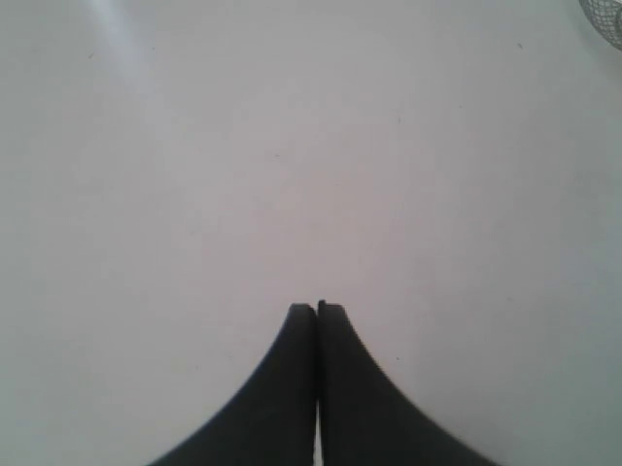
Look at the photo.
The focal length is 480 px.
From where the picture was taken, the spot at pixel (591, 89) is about thirty-two centimetres away.
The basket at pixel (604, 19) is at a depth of thirty-five centimetres.
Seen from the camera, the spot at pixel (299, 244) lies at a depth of twenty-seven centimetres.
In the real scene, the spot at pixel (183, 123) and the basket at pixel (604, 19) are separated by thirty-two centimetres, point to point.
